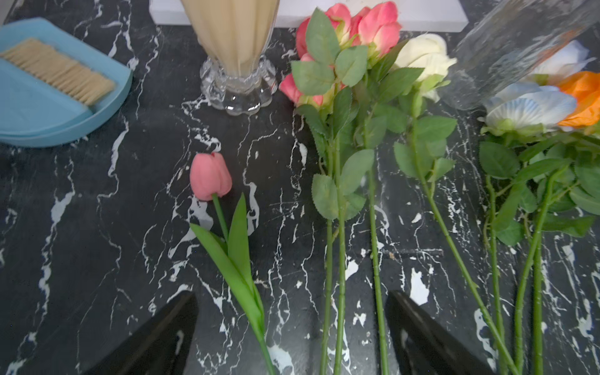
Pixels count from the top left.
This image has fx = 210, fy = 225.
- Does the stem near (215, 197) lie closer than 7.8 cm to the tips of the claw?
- No
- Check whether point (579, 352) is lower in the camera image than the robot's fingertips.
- Yes
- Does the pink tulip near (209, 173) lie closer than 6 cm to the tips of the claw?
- No
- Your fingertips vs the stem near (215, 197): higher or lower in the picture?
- Lower
